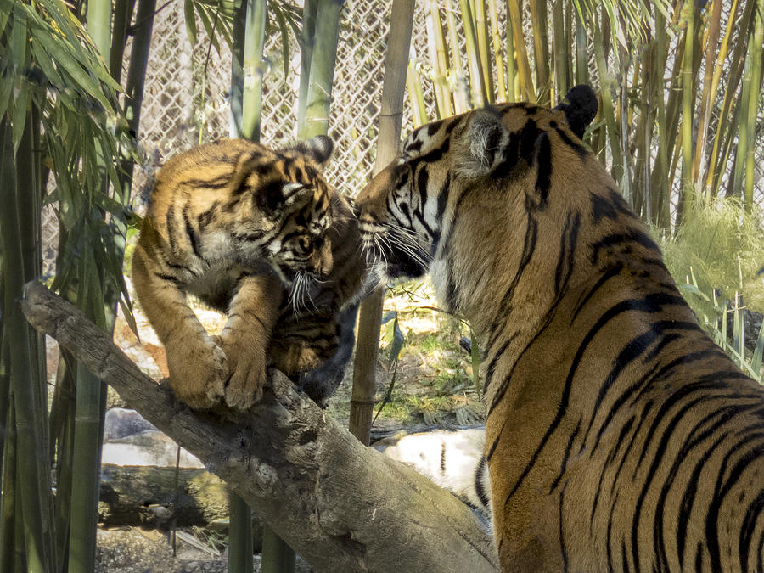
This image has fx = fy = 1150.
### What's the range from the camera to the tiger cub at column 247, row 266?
The camera is 188.7 centimetres from the tiger cub at column 247, row 266.

